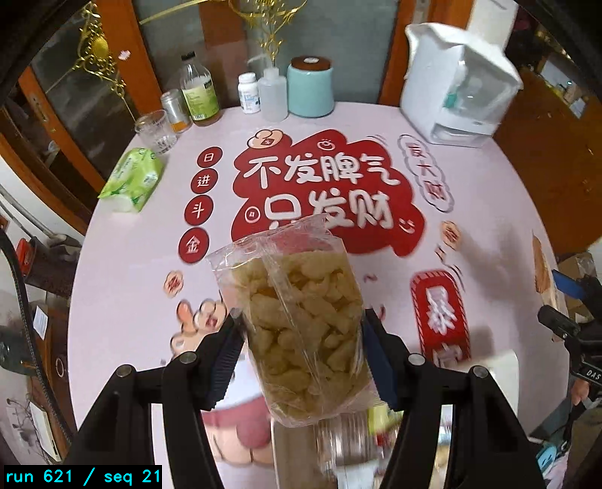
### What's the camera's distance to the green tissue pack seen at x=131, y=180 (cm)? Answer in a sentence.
That's 34.7cm.

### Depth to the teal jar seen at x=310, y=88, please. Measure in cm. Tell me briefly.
Depth: 38.7cm.

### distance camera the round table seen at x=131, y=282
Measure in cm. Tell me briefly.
Approximately 30.7cm.

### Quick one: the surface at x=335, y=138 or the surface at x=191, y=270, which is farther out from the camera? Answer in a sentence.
The surface at x=335, y=138 is the more distant one.

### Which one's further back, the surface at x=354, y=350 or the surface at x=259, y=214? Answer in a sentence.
The surface at x=259, y=214 sits farther back.

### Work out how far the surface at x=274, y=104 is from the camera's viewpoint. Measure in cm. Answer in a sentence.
I'd say 41.9cm.

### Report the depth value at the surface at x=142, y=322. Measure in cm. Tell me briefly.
Approximately 28.2cm.

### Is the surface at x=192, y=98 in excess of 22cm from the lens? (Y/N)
Y

